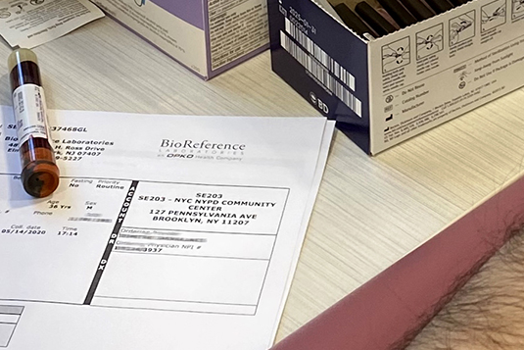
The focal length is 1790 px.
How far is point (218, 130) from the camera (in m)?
0.839
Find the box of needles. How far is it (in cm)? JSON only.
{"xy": [432, 11], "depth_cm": 85.0}
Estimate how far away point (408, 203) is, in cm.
80.2
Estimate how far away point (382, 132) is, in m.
0.815
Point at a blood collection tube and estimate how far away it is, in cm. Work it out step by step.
Location: (32, 125)
Edge pixels: (20, 47), (43, 196)
Size in pixels = √((43 − 20)² + (196 − 47)²) = 151 px
Real size ≈ 6.9 cm
Depth = focal length × real size ÷ size in pixels = 1790 × 6.9 ÷ 151 = 81.8 cm
